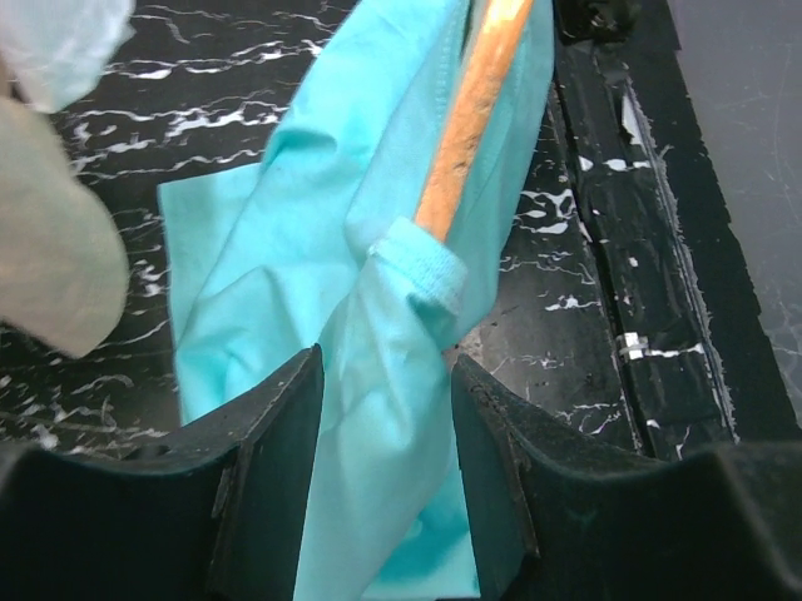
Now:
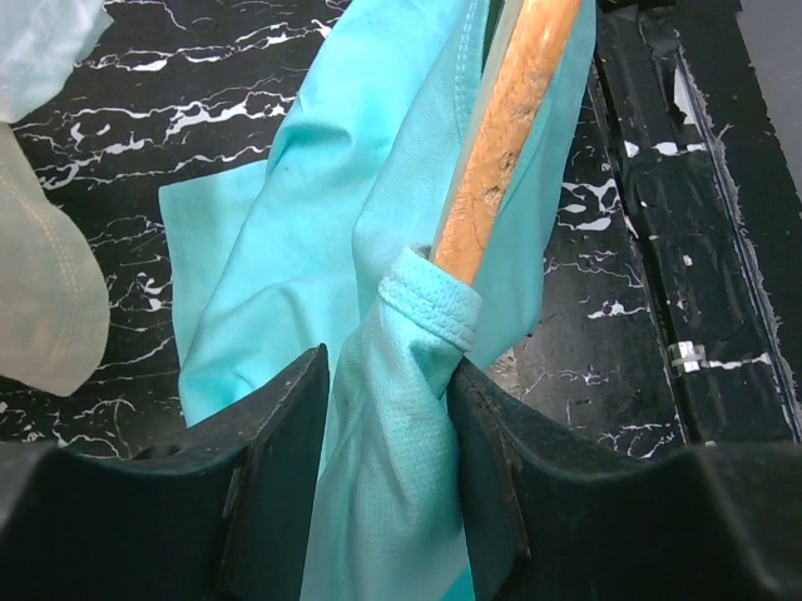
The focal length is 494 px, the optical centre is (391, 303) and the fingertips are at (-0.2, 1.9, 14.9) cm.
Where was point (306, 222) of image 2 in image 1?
[294, 218]
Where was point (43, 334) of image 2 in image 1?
[73, 294]
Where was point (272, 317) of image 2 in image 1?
[260, 296]
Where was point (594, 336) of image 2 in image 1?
[551, 326]
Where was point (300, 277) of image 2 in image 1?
[288, 266]
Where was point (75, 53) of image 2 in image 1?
[105, 57]
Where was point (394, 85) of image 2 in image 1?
[377, 99]
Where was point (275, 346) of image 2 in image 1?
[263, 323]
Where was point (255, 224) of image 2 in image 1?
[247, 219]
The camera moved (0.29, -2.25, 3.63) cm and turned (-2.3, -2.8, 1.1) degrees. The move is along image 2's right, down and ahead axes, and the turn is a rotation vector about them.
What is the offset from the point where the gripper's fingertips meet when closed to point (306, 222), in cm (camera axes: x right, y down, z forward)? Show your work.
Match in image 1: (294, 218)
Lens distortion: small
Without the rotation = (294, 218) rotated by (2.3, 2.8, -1.1) degrees = (316, 200)
Disparity in y = 200 − 222 = -22 px
Pixels from centre = 200 − 303 = -103 px
Depth = (focal length × move down − pixels from centre × move ahead) ÷ disparity = (494 × (-2.25) − (-103) × 3.63) ÷ (-22) = (-1111.5 − (-373.89)) ÷ (-22) = -737.61 ÷ (-22) = 33.5 cm
Right of the camera = (x − centre x) × depth ÷ focal length = (306 − 391) × 33.5 ÷ 494 = -5.8 cm
Down from the camera = (y − centre y) × depth ÷ focal length = (222 − 303) × 33.5 ÷ 494 = -5.5 cm
Offset = (right, down, depth) − fingertips = (-5.8, -5.5, 33.5) − (-0.2, 1.9, 14.9) = (-5.6, -7.4, 18.6) cm
Would closing now pinch that exact spot? no
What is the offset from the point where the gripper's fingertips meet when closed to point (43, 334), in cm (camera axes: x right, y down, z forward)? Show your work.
Match in image 1: (73, 294)
Lens distortion: small
Without the rotation = (73, 294) rotated by (2.3, 2.8, -1.1) degrees = (105, 280)
Disparity in x = 105 − 43 = 62 px
Pixels from centre = 105 − 391 = -286 px
Depth = (focal length × move right − pixels from centre × move ahead) ÷ disparity = (494 × 0.29 − (-286) × 3.63) ÷ 62 = (143.26 − (-1038.18)) ÷ 62 = 1181.44 ÷ 62 = 19.1 cm
Right of the camera ≈ -13.7 cm
Down from the camera ≈ 1.2 cm
Offset = (right, down, depth) − fingertips = (-13.7, 1.2, 19.1) − (-0.2, 1.9, 14.9) = (-13.5, -0.7, 4.2) cm
Would closing now pinch that exact spot? no
